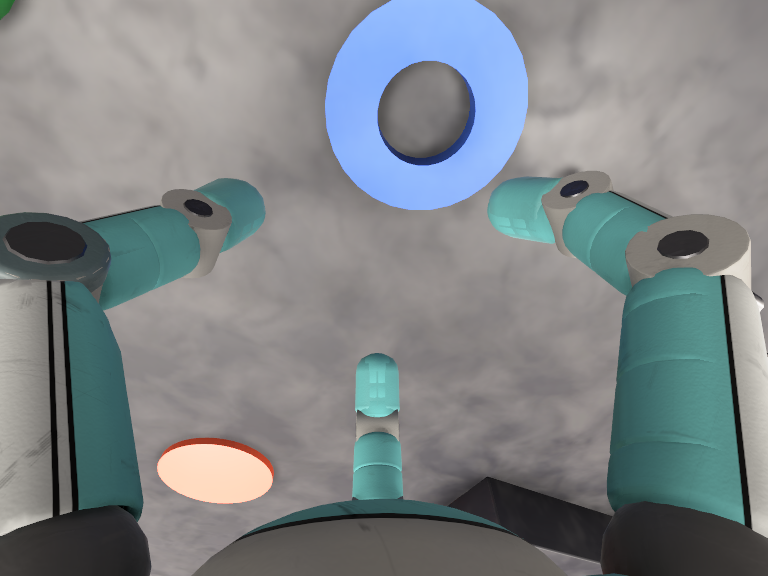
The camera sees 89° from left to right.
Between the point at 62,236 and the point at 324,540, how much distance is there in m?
0.088

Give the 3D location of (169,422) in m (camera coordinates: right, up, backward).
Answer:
(-0.173, -0.109, -0.317)

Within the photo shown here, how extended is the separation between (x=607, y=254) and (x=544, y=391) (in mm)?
235

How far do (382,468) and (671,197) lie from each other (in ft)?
0.679

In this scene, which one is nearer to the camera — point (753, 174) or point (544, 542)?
point (753, 174)

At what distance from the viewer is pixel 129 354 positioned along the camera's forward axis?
271 millimetres

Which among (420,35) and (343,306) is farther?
(343,306)

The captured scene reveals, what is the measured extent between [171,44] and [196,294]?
0.135 metres

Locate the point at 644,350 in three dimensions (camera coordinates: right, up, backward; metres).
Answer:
(0.048, -0.012, -0.072)

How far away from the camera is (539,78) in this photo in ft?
0.583

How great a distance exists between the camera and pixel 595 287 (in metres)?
0.248

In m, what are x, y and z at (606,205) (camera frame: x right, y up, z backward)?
(0.060, 0.022, -0.105)

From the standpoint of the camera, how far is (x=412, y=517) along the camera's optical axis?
0.032 metres

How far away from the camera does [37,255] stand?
0.076 m

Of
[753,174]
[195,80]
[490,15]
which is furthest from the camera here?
[753,174]

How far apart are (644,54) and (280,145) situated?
0.559 feet

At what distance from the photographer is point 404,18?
154 mm

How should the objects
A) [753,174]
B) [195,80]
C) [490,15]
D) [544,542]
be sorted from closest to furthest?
[490,15], [195,80], [753,174], [544,542]

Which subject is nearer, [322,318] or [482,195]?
[482,195]

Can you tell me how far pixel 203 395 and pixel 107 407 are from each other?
0.258 metres

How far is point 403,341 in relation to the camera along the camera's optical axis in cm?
27.1

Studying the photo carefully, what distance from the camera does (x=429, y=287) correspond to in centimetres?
24.5

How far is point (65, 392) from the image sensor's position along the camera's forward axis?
62mm
